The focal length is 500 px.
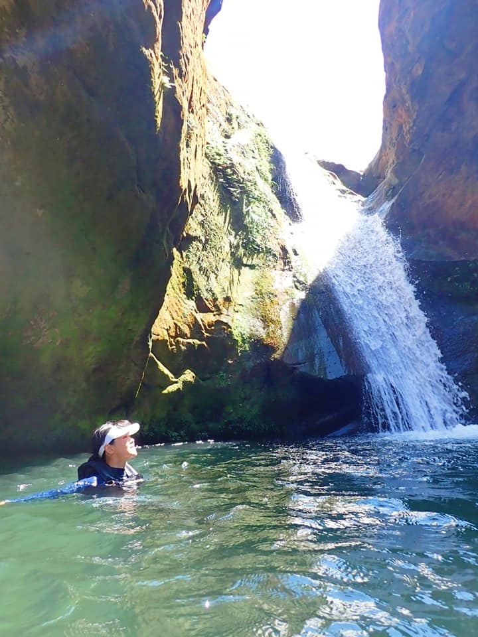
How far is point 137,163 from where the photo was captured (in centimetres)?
789

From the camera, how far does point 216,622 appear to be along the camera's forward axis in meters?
2.37

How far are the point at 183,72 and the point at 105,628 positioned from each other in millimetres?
8939

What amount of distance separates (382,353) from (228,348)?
429 centimetres

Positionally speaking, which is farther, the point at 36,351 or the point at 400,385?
the point at 400,385

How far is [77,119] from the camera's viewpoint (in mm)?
7012

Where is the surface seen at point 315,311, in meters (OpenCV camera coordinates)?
(1.99, -0.18, 13.12)

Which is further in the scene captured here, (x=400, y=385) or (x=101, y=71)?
(x=400, y=385)

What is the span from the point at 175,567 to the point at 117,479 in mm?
2189

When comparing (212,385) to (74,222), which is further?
(212,385)

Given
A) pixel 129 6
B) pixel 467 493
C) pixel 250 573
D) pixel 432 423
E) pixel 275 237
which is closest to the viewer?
pixel 250 573

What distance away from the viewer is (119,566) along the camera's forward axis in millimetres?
3117

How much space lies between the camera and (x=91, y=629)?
2.33m

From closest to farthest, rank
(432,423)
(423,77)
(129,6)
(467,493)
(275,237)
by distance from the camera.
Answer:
(467,493), (129,6), (432,423), (275,237), (423,77)

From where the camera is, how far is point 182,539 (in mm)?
3609

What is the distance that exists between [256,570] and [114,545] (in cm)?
113

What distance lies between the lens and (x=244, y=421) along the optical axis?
11117mm

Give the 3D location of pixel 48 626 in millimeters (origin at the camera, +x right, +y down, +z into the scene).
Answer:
(-896, 1445, 2369)

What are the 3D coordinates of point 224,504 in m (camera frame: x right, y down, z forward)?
(-0.13, 1.72, 4.66)

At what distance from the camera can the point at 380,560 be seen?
10.3 feet

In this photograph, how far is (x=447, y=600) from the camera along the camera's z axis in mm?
2586

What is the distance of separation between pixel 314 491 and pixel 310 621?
287 centimetres

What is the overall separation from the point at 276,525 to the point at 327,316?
31.4 feet
